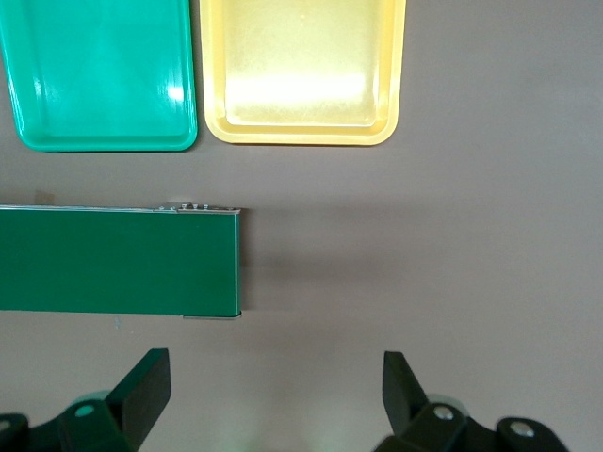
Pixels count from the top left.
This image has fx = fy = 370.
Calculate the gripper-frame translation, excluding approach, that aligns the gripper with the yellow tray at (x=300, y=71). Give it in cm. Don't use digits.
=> one centimetre right, then twenty-four centimetres up
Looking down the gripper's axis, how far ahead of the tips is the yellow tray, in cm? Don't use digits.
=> thirty-eight centimetres
